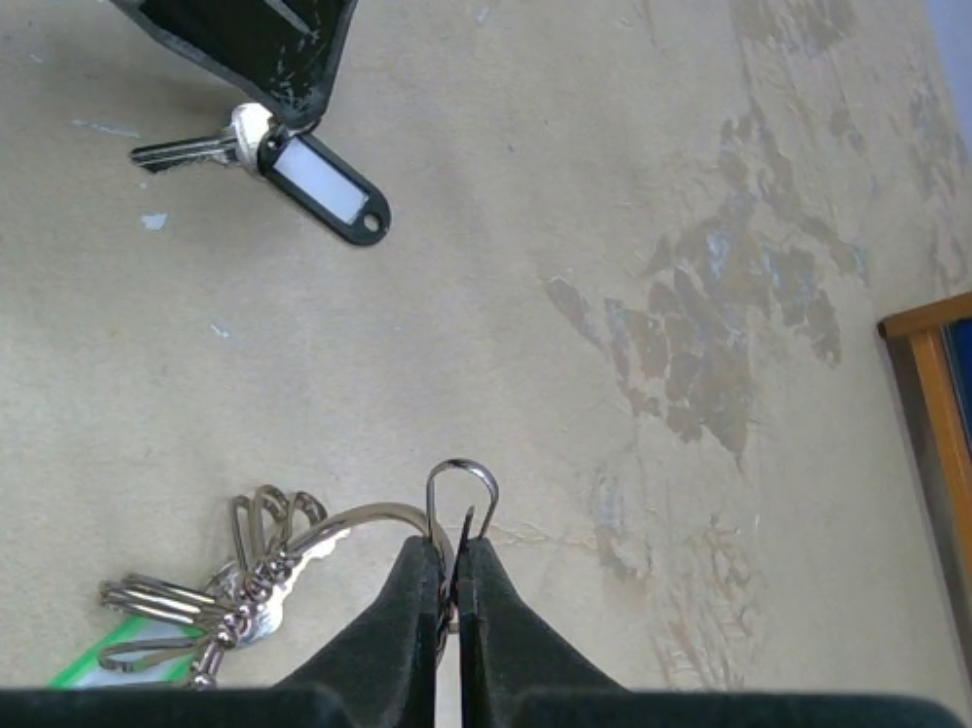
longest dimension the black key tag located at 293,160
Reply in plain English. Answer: The longest measurement of the black key tag located at 293,160 is around 48 millimetres.
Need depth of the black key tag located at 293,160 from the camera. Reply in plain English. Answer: Along the camera's viewing axis, the black key tag located at 293,160 is 245 millimetres out.
